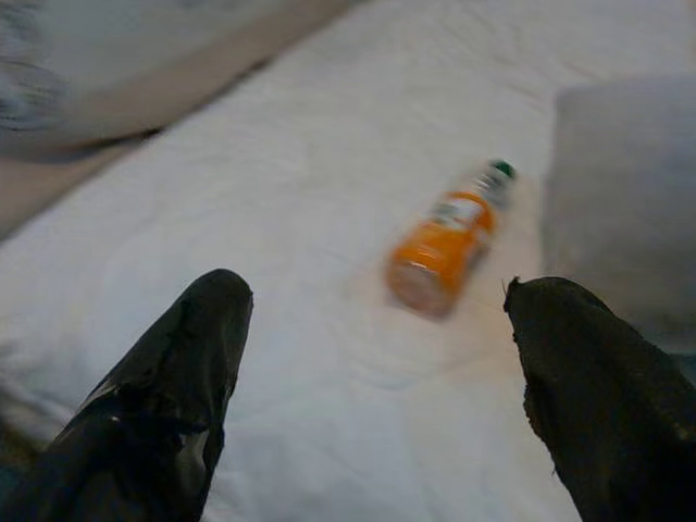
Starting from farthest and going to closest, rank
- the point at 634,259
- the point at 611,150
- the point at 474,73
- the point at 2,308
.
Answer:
the point at 474,73, the point at 2,308, the point at 611,150, the point at 634,259

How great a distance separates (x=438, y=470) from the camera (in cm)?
26.9

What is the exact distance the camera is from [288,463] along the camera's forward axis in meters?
0.292

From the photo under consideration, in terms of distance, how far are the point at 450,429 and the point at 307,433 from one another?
9.6 centimetres

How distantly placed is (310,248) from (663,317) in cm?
27.7

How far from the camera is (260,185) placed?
1.643 ft

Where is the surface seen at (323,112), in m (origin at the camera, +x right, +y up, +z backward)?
(-0.034, 0.208, -0.634)

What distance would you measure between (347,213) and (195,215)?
164 millimetres

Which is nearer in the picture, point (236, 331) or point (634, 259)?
point (236, 331)

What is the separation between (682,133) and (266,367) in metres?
0.312

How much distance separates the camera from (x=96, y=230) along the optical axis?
1.518 ft

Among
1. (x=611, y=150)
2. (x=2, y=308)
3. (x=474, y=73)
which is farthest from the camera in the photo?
(x=474, y=73)

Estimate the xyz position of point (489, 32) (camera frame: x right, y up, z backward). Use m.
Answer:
(0.283, 0.442, -0.859)

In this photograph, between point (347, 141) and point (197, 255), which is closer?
point (197, 255)

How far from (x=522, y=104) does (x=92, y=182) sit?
0.576 metres

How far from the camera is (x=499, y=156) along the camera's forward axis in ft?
1.670

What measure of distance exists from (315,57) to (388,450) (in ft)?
2.480

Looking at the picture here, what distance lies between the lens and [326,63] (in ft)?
2.630

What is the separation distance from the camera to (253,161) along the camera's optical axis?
544 mm

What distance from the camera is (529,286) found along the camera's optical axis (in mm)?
99

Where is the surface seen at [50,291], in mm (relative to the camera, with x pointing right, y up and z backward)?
(-279, -34, -409)

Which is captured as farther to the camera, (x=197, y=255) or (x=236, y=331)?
(x=197, y=255)

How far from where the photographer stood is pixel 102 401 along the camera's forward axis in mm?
60
